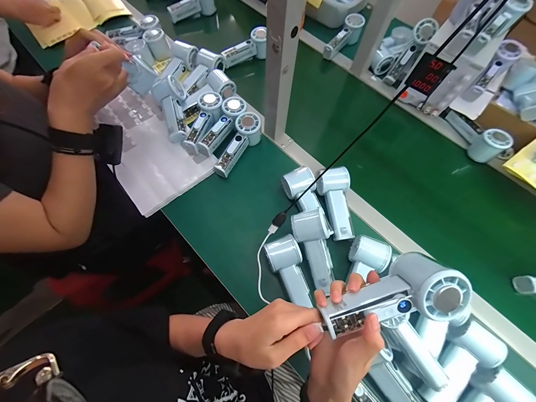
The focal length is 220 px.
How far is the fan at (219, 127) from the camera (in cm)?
52.0
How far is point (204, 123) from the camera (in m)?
0.499
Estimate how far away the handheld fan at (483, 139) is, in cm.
55.3
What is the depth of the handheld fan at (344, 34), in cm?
67.6
